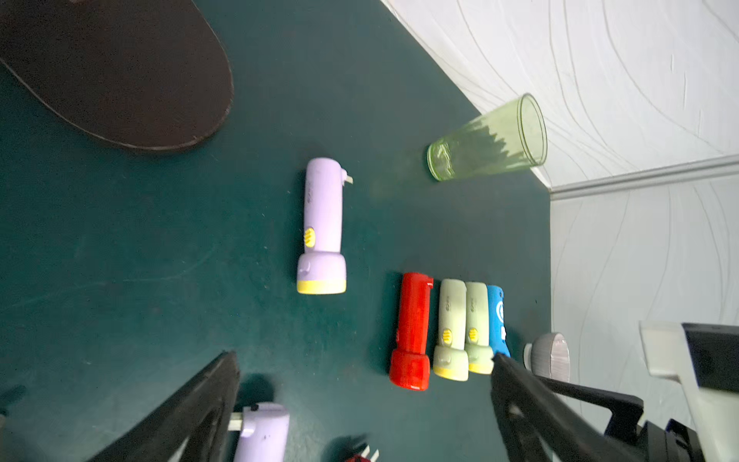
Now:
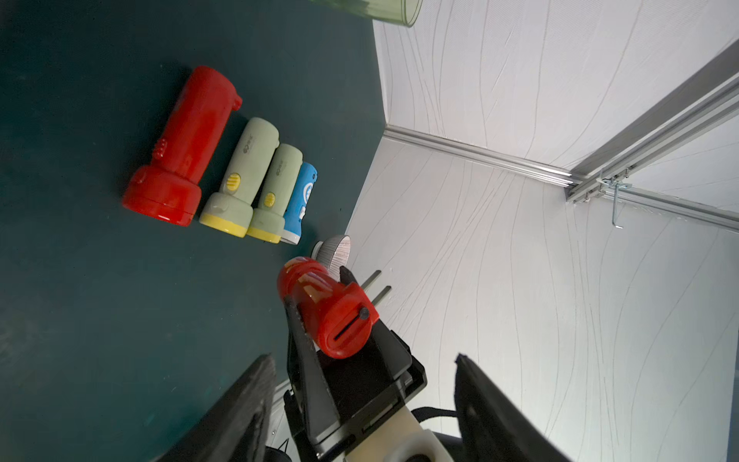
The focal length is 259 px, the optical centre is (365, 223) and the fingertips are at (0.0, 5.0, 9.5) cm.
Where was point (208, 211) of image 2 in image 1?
[437, 364]
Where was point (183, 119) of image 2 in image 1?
[406, 315]
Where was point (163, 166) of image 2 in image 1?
[403, 348]
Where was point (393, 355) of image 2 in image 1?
out of view
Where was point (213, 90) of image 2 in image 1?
[416, 286]
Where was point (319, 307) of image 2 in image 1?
out of view
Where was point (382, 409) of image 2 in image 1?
out of view
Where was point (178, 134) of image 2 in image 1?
[405, 326]
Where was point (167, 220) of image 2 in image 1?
[417, 388]
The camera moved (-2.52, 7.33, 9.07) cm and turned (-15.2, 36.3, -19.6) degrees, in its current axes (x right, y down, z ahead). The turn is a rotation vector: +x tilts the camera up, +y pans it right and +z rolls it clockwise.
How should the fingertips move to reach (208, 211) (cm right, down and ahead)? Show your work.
In image 1: (437, 364)
Lens distortion: small, but non-square pixels can throw off triangulation
Depth by eye ≈ 25.2 cm
Right of the camera = (x - centre x) * depth / focal length = (208 - 365) * 25.2 / 259 = -15.3 cm
Down from the camera = (y - centre y) * depth / focal length = (211 - 223) * 25.2 / 259 = -1.2 cm
Offset = (right, down, depth) - fingertips = (-15.3, -1.2, 25.2) - (0.0, 5.0, 9.5) = (-15.3, -6.2, 15.7) cm
Between the fingers? no
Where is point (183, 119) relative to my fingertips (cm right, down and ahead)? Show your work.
In image 1: (406, 315)
Lens distortion: small, but non-square pixels can throw off triangulation
Depth by eye ≈ 19.9 cm
Right of the camera ≈ -14.0 cm
Down from the camera ≈ -7.4 cm
Offset = (right, down, depth) - fingertips = (-14.0, -7.4, 19.9) - (0.0, 5.0, 9.5) = (-14.0, -12.4, 10.4) cm
Between the fingers? no
